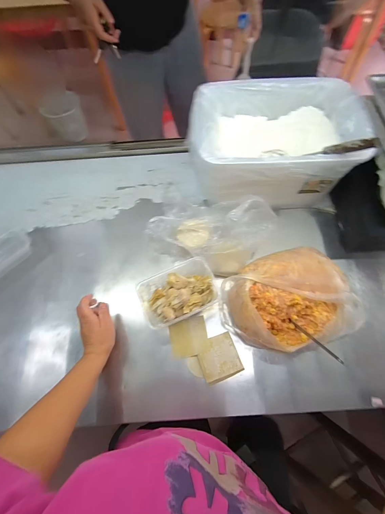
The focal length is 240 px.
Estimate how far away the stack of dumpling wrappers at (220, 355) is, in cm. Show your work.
Edge pixels: (209, 338), (226, 378)
Actual size ≈ 9.4 cm
Size in pixels = √((226 - 209)² + (378 - 338)²) = 43 px
Distance from the camera = focal length × actual size / size in pixels = 240 × 9.4 / 43 = 52.5 cm
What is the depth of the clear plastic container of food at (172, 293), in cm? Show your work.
Edge pixels: (142, 310), (213, 276)
Actual size ≈ 17.6 cm
Size in pixels = √((213 - 142)² + (310 - 276)²) = 79 px
Distance from the camera = focal length × actual size / size in pixels = 240 × 17.6 / 79 = 53.5 cm
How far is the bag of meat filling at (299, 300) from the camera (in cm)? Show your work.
Edge pixels: (219, 303), (361, 303)
Actual size ≈ 30.3 cm
Size in pixels = 361 - 219 = 142 px
Distance from the camera = focal length × actual size / size in pixels = 240 × 30.3 / 142 = 51.2 cm
